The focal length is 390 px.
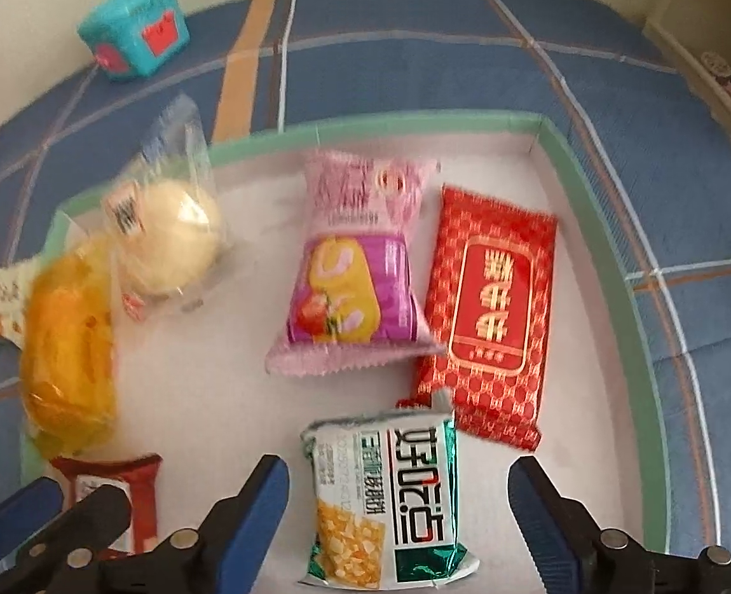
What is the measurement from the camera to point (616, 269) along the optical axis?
147 millimetres

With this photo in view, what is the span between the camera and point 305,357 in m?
0.14

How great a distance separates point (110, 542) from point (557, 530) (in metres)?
0.14

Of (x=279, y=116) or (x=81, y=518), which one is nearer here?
(x=81, y=518)

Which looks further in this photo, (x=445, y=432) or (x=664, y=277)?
(x=664, y=277)

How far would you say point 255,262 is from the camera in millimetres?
187

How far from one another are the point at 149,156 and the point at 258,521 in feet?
0.52

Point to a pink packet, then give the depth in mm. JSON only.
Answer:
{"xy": [353, 271], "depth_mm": 139}

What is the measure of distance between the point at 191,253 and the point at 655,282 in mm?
234

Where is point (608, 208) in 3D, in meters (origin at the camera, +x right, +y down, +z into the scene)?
(0.138, -0.056, 0.192)

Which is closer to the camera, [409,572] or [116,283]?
[409,572]

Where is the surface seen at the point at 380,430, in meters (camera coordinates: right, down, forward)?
(0.005, 0.046, 0.129)

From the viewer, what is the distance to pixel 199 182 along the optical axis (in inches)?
6.37

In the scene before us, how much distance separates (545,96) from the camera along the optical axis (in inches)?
9.05

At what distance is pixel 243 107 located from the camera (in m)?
0.24

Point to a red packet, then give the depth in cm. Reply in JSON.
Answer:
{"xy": [489, 315], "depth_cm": 15.6}

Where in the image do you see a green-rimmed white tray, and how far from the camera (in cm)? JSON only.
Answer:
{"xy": [629, 315], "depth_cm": 14.0}

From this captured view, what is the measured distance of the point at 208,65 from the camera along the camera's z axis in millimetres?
266

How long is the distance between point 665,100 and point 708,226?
144 mm

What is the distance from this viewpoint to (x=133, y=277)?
0.15 m

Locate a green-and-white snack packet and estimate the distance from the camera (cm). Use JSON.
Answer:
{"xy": [388, 507], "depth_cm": 11.7}
